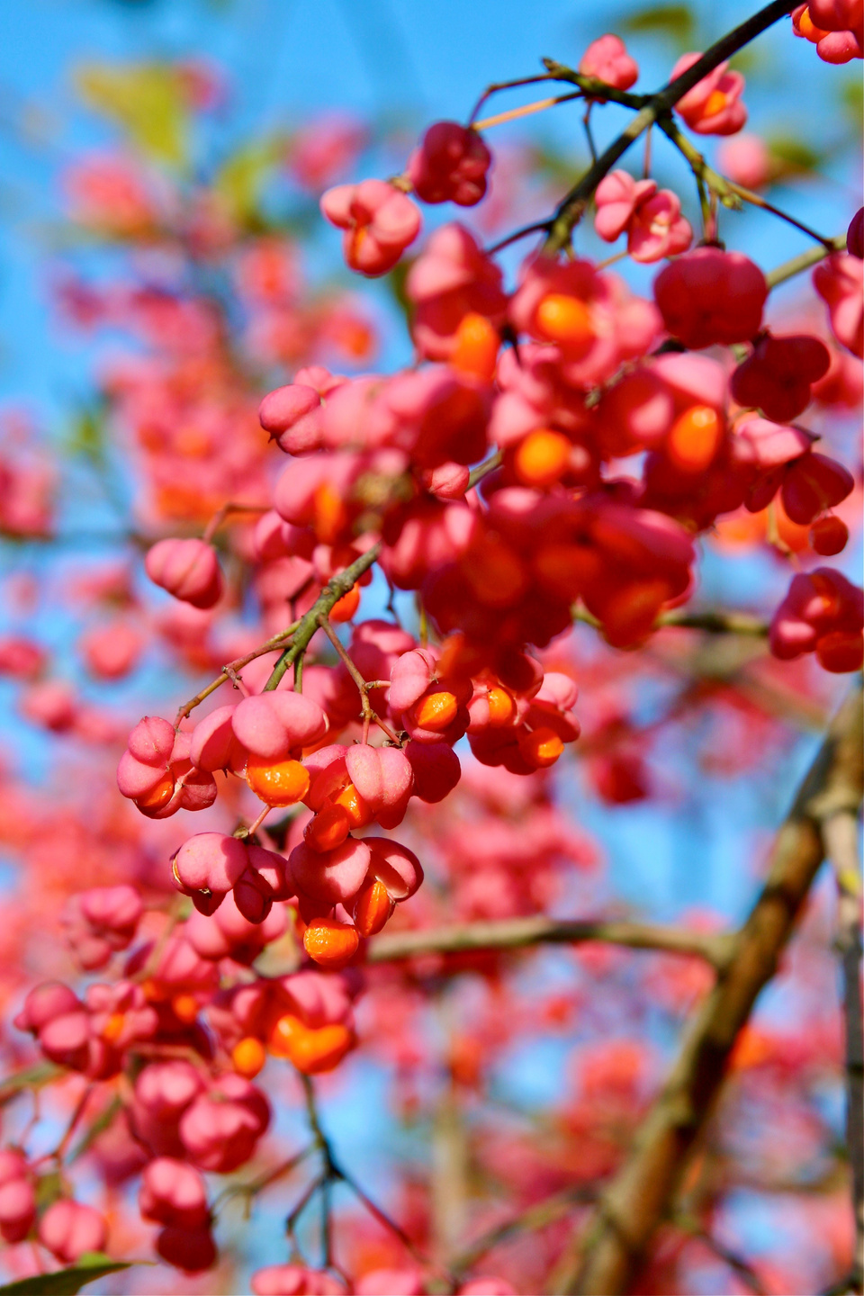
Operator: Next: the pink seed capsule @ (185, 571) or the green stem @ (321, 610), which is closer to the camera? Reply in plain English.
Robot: The green stem is closest.
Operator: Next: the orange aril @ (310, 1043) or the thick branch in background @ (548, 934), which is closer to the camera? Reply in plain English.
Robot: The orange aril is closest.
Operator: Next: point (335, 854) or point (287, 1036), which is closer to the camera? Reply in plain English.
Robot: Point (335, 854) is closest.
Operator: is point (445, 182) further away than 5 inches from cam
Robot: Yes.
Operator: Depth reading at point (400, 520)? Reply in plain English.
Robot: Estimated at 7.7 inches.
